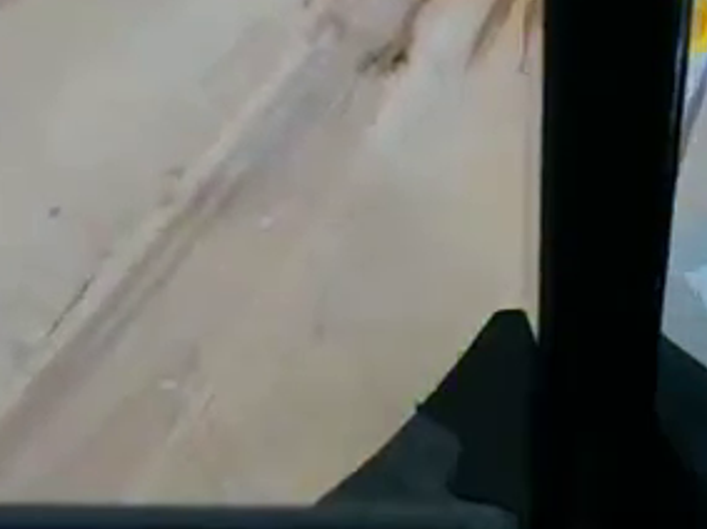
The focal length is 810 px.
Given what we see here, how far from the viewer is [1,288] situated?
25.6cm

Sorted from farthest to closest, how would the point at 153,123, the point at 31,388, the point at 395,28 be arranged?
the point at 395,28, the point at 153,123, the point at 31,388

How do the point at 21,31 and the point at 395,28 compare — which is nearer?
the point at 21,31

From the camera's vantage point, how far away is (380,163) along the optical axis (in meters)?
0.340

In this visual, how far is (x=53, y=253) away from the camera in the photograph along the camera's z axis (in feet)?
0.876

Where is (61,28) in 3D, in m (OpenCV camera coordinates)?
(-0.107, -0.088, 0.310)

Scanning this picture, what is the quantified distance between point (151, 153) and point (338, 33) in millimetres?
115

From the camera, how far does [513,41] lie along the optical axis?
41.5cm

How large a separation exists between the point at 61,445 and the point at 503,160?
221mm

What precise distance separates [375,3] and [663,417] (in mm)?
346

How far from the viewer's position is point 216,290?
0.282 metres

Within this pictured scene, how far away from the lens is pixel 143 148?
29.9 cm

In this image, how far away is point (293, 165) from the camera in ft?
1.054

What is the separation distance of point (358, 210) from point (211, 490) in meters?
0.122

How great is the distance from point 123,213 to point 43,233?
0.026 m

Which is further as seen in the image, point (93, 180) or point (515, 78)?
point (515, 78)

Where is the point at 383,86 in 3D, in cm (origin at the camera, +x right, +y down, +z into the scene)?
(1.4, -8.1, 36.2)

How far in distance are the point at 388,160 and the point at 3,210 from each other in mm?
146

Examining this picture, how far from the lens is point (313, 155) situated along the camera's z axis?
32.7 cm

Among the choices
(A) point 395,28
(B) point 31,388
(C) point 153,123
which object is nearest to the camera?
(B) point 31,388

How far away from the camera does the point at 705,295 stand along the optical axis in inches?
6.30

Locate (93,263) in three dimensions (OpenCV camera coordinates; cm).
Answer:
(-8.1, -0.1, 27.0)
